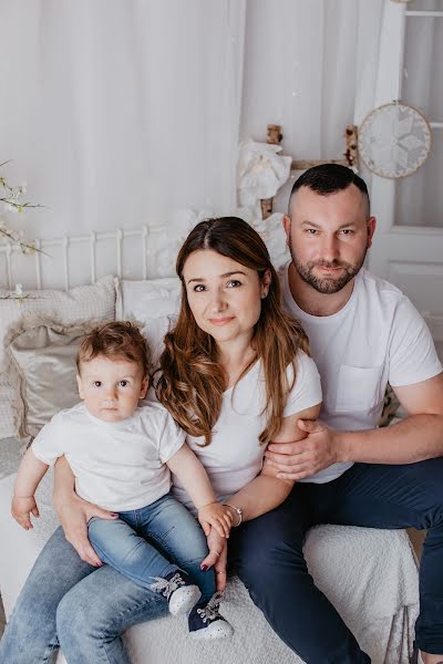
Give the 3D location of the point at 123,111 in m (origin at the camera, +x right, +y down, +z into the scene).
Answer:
(-0.33, -0.73, 2.74)

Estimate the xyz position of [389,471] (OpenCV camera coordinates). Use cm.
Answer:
(38, 32, 188)

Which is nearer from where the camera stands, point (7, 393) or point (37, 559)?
point (37, 559)

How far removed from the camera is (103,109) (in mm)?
2699

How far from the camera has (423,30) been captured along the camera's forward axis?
10.3 ft

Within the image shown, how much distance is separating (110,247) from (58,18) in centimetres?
75

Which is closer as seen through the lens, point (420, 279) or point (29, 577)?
point (29, 577)

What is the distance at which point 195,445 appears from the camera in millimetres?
1708

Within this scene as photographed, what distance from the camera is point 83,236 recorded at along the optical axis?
9.11 ft

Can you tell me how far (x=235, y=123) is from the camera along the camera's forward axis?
114 inches

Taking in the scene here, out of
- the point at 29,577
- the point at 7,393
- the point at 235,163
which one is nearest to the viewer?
the point at 29,577

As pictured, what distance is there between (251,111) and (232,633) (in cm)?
214

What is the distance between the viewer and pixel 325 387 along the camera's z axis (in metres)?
1.94

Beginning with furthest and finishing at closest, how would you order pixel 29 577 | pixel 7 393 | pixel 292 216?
pixel 7 393 → pixel 292 216 → pixel 29 577

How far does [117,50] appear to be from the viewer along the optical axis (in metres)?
2.70

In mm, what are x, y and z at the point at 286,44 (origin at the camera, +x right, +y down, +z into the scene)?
(236, -1047, 3006)

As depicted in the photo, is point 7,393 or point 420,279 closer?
point 7,393

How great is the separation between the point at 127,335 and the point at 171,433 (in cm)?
21

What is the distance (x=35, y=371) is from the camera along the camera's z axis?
2.38 meters

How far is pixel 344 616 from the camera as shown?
1.76 meters

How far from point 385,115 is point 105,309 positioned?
1.29 m

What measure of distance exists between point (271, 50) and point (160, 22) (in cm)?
49

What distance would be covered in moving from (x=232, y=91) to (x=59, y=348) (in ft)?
3.65
